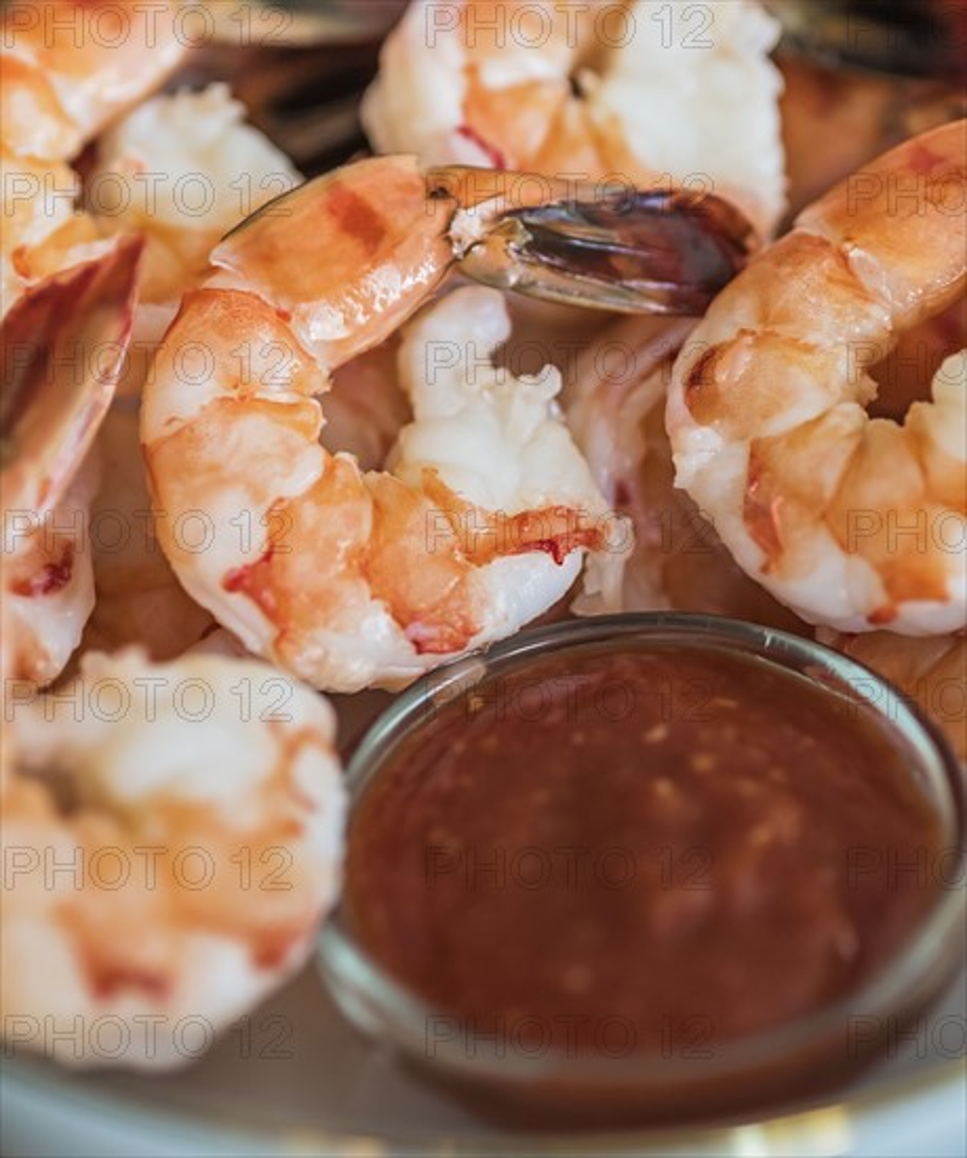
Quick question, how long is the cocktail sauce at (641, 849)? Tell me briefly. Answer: around 2.1 inches
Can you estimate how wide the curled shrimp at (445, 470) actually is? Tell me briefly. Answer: Maybe 2.1 inches.
